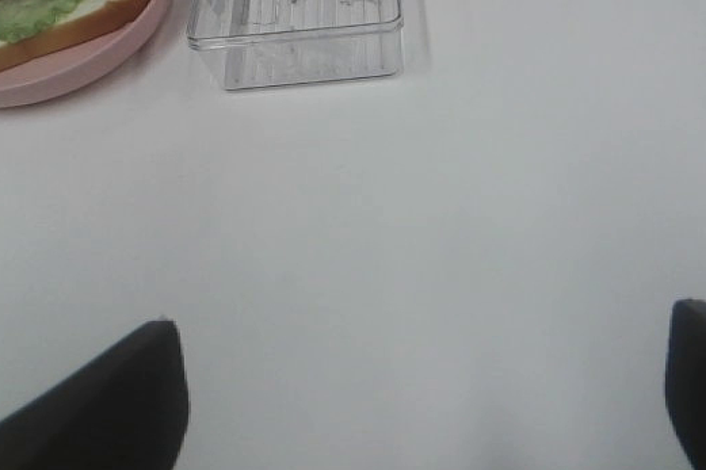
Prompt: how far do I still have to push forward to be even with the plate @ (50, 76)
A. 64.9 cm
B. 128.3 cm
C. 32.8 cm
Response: C

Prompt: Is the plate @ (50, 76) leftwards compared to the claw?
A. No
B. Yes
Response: B

